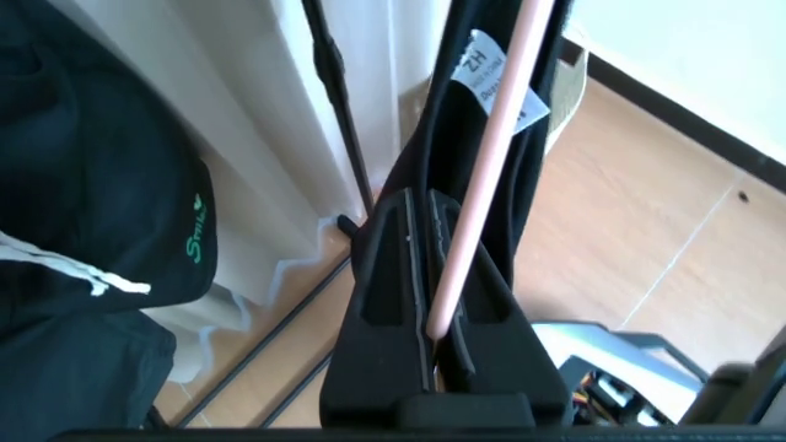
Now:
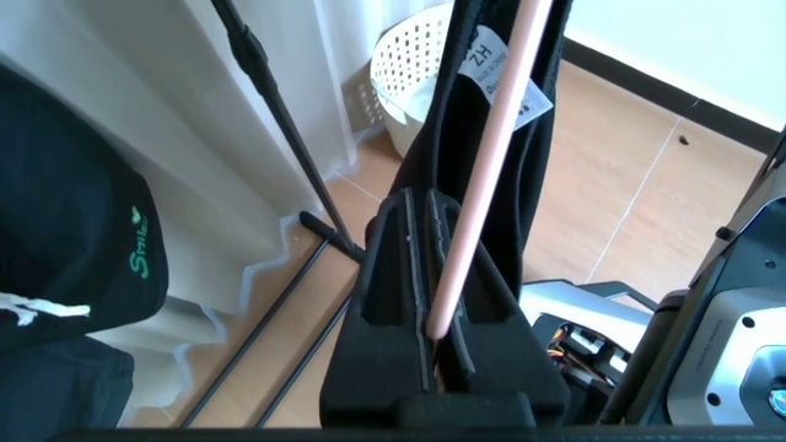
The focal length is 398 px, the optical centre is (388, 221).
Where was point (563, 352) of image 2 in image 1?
[587, 399]
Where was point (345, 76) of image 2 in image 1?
[403, 90]
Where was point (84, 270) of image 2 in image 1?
[148, 250]
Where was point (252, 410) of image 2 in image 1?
[266, 403]
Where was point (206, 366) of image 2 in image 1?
[229, 352]
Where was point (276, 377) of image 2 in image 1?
[294, 374]
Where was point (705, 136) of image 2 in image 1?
[769, 196]
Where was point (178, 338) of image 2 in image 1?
[207, 320]
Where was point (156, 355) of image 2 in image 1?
[185, 333]
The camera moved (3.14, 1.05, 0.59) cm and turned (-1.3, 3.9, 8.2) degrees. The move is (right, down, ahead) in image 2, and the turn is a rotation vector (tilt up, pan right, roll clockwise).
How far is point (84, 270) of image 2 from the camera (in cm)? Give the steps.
In image 1: (148, 250)
Lens distortion: small
Without the rotation = (148, 250) rotated by (1.3, -3.9, -8.2) degrees = (117, 279)
Disparity in x = 117 - 84 = 33 px
Pixels from centre = 117 - 388 = -271 px
Depth = (focal length × move right - pixels from centre × move ahead) / disparity = (398 × 3.14 - (-271) × 0.59) / 33 = (1249.72 - (-159.89)) / 33 = 1409.61 / 33 = 42.7 cm
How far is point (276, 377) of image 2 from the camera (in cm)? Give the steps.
In image 1: (294, 374)
Lens distortion: small
Without the rotation = (294, 374) rotated by (1.3, -3.9, -8.2) degrees = (288, 380)
Disparity in x = 288 - 276 = 12 px
Pixels from centre = 288 - 388 = -100 px
Depth = (focal length × move right - pixels from centre × move ahead) / disparity = (398 × 3.14 - (-100) × 0.59) / 12 = (1249.72 - (-59)) / 12 = 1308.72 / 12 = 109.1 cm
